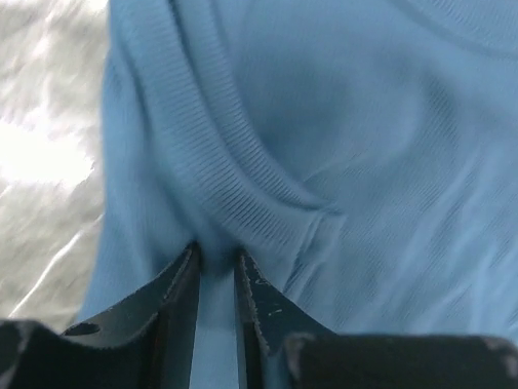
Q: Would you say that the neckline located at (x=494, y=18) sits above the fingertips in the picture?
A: Yes.
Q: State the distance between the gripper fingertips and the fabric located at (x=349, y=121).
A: Around 69 millimetres.
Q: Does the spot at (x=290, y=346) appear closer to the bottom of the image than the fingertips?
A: Yes.
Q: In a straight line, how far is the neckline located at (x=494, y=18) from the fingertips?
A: Around 129 millimetres.
